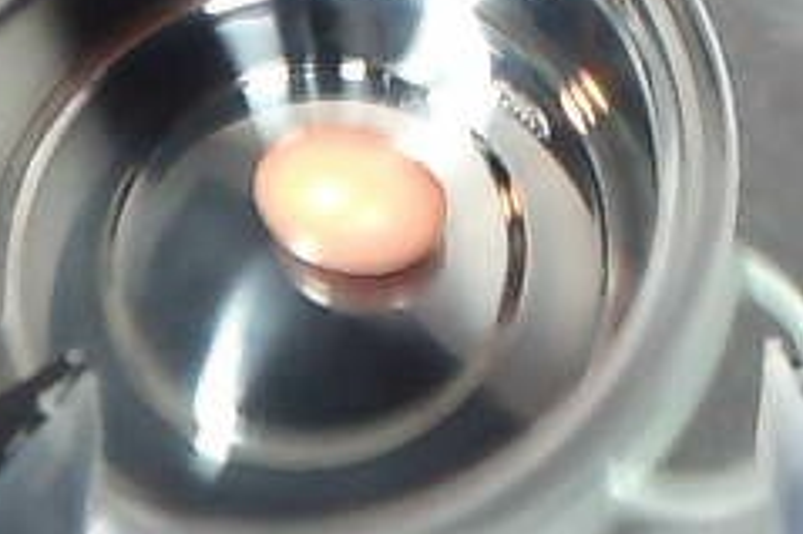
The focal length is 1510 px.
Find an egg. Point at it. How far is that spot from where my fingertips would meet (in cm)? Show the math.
Where the fingertips would meet: pixel (455, 394), depth ≈ 13.4 cm
Egg: pixel (351, 203), depth ≈ 43.3 cm
Ahead = object depth − fingertip depth = 43.3 − 13.4 = 29.9 cm
Right of the fingertips ≈ -3.0 cm
Down from the fingertips ≈ 0.3 cm
Total distance = √(ahead² + right² + down²) = √(29.9² + (-3.0)² + 0.3²) = 30.1 cm
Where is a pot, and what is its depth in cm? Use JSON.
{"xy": [162, 293], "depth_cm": 45.2}
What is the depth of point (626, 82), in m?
0.399
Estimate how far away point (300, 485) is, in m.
0.424
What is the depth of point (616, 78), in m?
0.404
